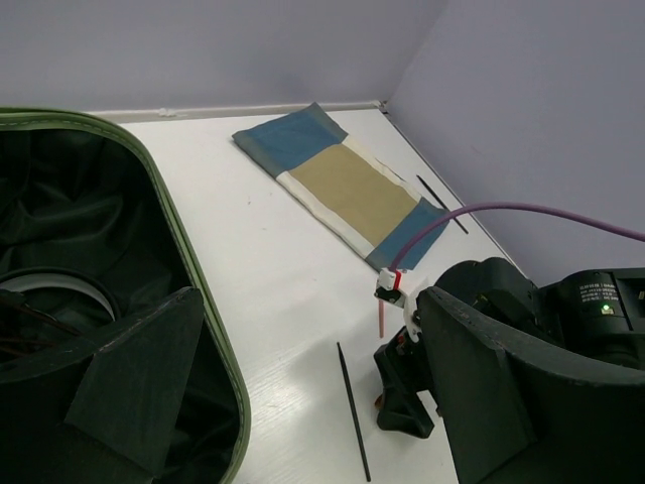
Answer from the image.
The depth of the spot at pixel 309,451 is 42 centimetres.
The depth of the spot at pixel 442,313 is 12 centimetres.
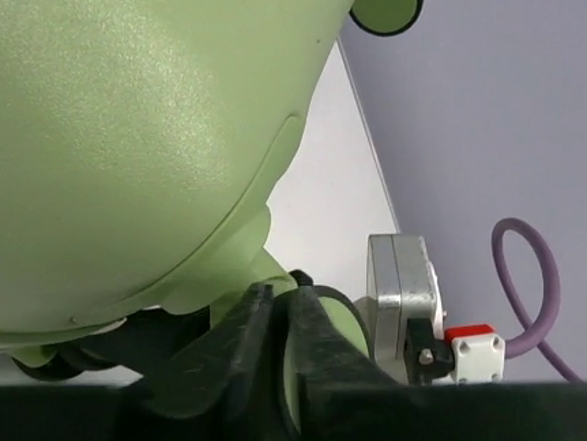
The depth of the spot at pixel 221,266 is 15 centimetres.
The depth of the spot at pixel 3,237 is 12 centimetres.
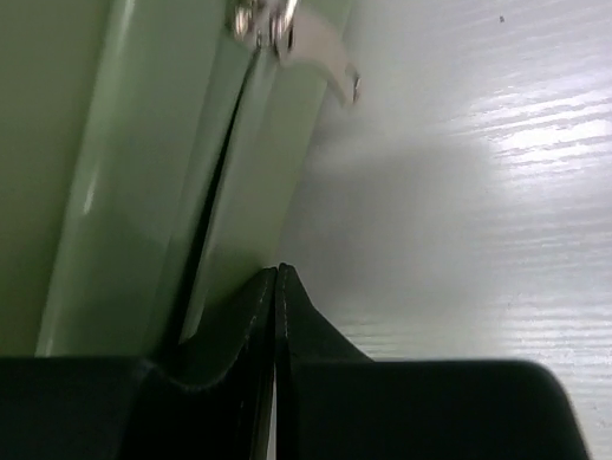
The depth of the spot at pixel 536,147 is 18 centimetres.
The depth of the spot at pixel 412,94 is 19 centimetres.
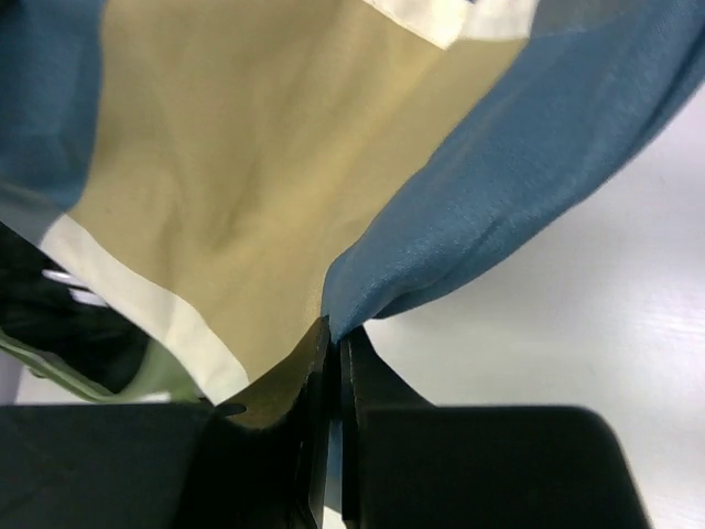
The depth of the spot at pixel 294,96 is 22 centimetres.
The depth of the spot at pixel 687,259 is 29 centimetres.
